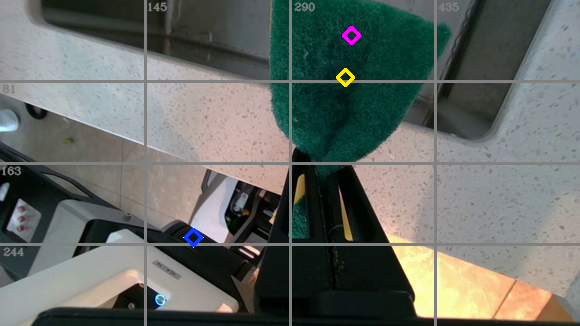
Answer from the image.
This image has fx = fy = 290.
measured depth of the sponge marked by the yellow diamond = 10.0 cm
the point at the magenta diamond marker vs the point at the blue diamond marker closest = the point at the magenta diamond marker
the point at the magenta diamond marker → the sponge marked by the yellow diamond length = 1.3 cm
